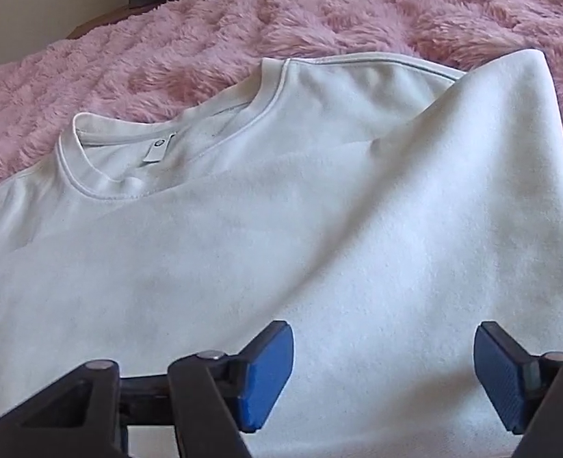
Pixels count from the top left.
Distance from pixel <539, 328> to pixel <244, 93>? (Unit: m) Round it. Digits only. 0.27
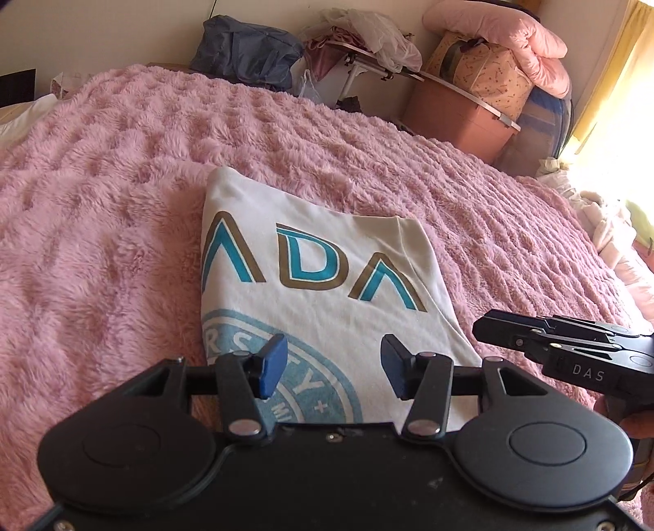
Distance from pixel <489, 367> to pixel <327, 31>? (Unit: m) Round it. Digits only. 1.64
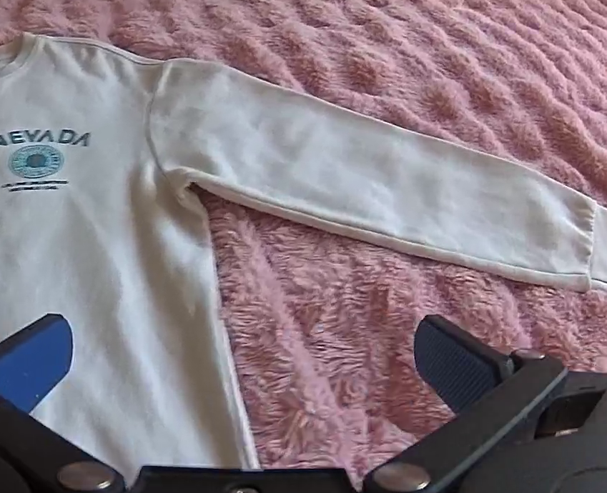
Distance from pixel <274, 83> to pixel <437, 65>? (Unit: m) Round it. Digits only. 0.22
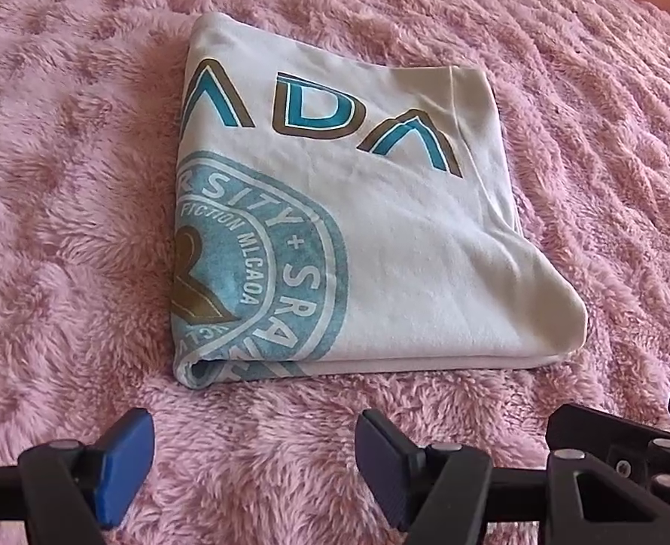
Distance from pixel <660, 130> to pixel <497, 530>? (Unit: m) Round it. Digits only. 0.57
